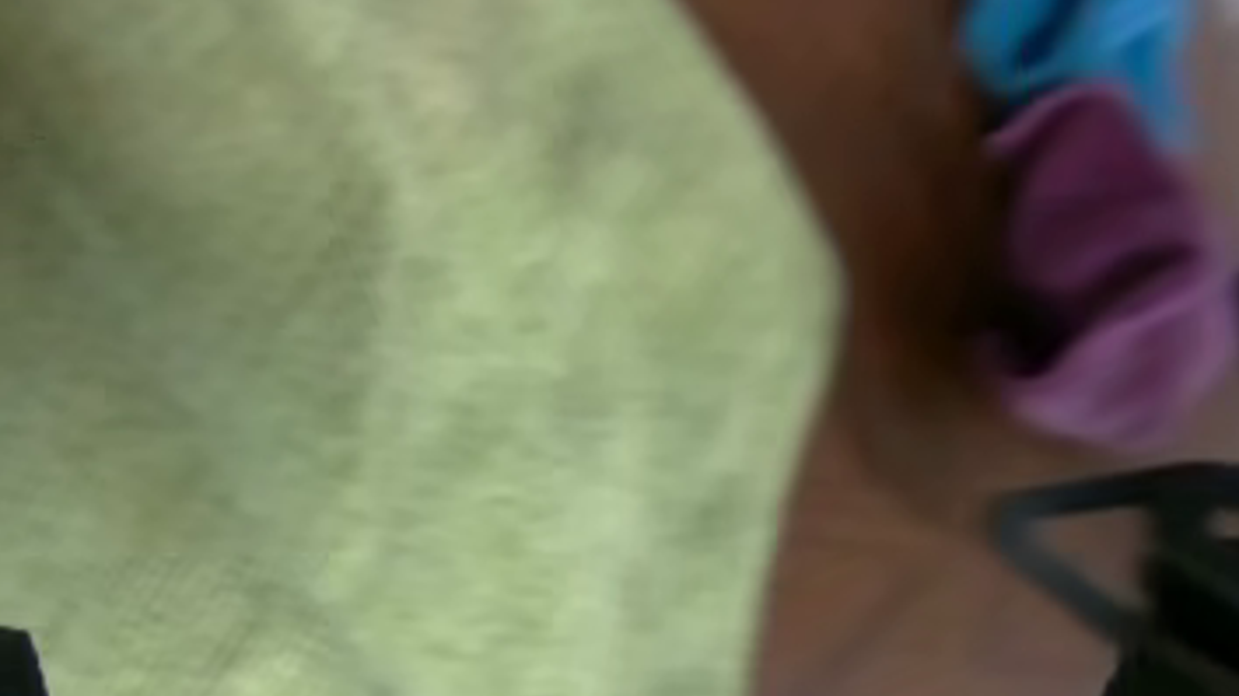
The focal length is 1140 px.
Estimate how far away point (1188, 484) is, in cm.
25.9
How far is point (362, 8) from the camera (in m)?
0.255
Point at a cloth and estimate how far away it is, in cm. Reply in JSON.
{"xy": [1107, 351], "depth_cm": 43.2}
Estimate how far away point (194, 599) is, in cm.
21.0
